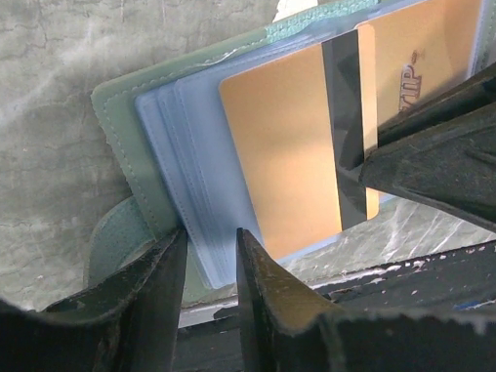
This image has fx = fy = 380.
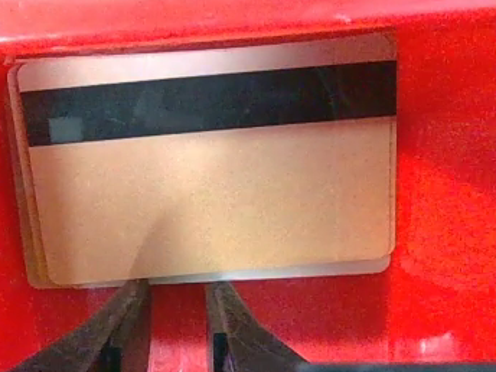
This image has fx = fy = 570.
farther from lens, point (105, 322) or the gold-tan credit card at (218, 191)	gold-tan credit card at (218, 191)
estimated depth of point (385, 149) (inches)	5.5
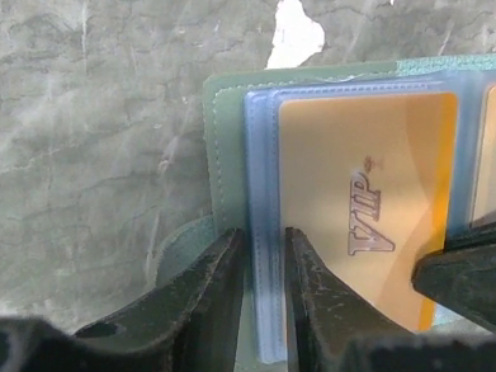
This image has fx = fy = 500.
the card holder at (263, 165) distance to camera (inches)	5.7
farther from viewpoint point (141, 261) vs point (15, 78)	point (141, 261)
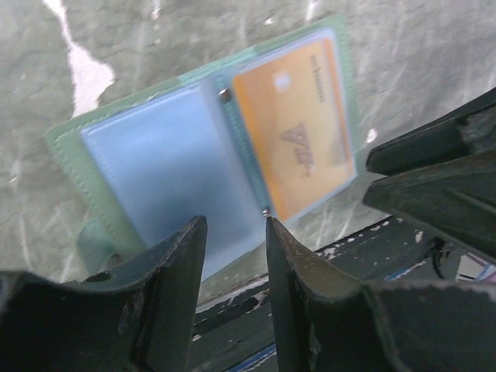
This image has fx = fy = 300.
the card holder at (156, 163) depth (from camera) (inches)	5.2
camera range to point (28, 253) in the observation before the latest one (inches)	5.6
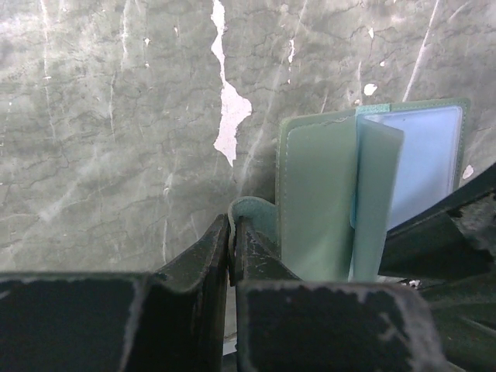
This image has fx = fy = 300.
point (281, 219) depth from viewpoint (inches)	6.1
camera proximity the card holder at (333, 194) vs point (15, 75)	point (15, 75)
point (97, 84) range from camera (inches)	4.9
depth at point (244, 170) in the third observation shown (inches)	5.9
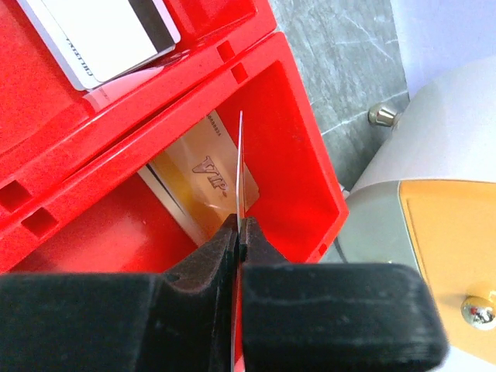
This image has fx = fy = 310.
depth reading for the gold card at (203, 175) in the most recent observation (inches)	8.0
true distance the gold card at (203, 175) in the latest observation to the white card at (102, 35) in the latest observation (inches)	3.8
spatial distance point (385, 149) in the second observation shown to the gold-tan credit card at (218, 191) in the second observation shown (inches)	1.6
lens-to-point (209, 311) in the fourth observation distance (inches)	7.3
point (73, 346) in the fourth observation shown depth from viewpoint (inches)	1.7
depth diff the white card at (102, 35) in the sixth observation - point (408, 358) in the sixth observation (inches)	4.6
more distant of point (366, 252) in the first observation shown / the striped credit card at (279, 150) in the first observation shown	point (366, 252) in the first observation shown
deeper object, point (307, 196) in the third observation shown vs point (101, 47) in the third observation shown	point (307, 196) in the third observation shown
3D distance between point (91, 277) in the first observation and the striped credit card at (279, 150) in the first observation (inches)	3.4
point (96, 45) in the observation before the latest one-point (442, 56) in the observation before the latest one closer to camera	point (96, 45) in the observation before the latest one
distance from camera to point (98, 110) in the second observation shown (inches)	5.1
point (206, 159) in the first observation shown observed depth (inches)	5.2
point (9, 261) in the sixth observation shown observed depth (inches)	3.3
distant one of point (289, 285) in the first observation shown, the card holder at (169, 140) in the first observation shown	card holder at (169, 140) in the first observation shown
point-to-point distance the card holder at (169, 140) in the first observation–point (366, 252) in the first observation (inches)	5.5
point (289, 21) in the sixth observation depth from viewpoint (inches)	9.8
